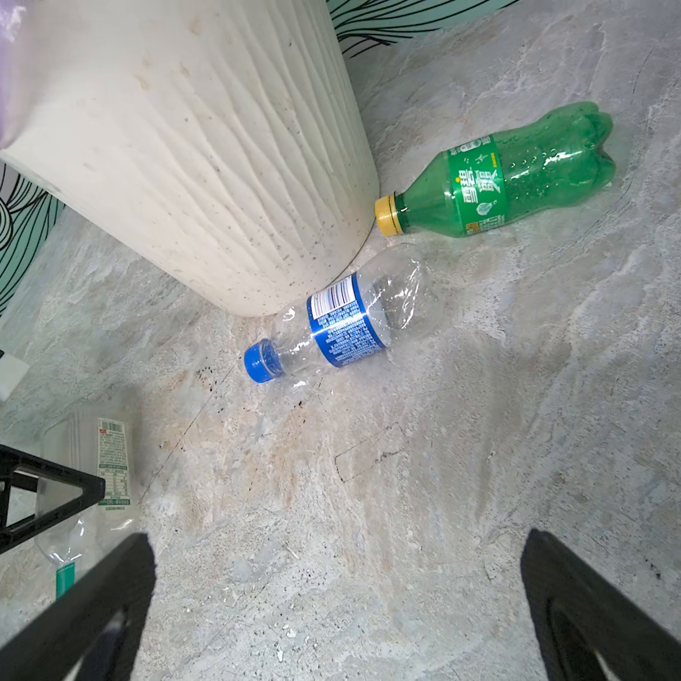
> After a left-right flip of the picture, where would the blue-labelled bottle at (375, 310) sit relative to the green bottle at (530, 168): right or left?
Right.
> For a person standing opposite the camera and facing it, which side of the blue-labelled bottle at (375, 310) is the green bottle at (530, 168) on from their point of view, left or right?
Left.
